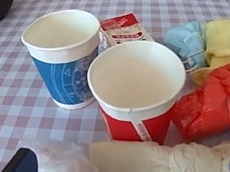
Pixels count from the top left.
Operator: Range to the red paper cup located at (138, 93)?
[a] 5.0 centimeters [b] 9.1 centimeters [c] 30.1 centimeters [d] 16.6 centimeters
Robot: [d] 16.6 centimeters
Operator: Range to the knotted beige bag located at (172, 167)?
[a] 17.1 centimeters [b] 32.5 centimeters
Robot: [a] 17.1 centimeters
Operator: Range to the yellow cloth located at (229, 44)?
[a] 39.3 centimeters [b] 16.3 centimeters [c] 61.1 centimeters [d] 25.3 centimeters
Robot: [d] 25.3 centimeters
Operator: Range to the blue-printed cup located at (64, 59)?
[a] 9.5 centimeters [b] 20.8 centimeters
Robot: [b] 20.8 centimeters
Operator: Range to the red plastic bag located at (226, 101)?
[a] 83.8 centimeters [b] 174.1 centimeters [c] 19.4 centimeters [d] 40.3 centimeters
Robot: [c] 19.4 centimeters
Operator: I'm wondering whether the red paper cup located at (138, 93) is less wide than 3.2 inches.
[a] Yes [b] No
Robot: [a] Yes
